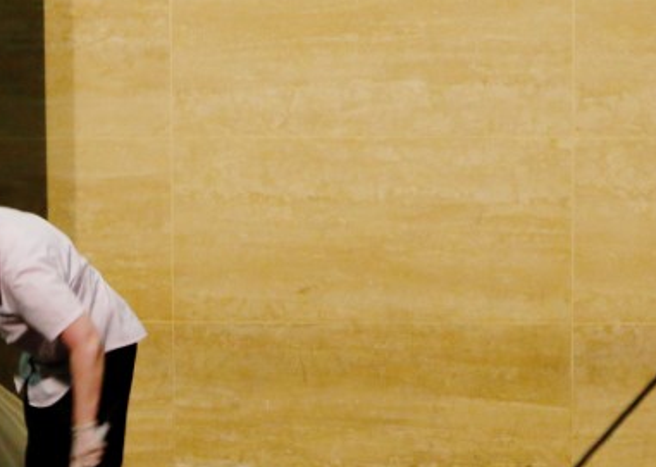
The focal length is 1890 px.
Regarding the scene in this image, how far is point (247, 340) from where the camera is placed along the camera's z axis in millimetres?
7568

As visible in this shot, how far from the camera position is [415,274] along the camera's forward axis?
751 centimetres

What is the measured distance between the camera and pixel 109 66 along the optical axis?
7.56 meters

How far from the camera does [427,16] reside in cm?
745

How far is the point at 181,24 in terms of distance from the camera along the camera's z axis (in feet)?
24.7

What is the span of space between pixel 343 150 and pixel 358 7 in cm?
57

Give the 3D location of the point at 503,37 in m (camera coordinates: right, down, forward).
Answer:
(0.69, -0.77, 7.43)

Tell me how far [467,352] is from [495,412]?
265 millimetres

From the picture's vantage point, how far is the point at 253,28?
7512 mm

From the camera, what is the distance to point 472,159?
24.5ft

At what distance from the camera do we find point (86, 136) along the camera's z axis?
7580 millimetres

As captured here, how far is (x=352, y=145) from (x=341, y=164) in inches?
3.4

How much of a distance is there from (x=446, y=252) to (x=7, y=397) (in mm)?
1956

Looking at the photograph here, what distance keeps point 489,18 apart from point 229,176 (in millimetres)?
1208

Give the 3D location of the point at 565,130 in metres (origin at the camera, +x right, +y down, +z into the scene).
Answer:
(0.94, -0.41, 7.42)

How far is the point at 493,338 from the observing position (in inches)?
295

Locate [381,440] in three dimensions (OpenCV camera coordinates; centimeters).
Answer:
(21, 83, 755)

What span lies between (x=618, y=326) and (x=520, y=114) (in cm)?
92
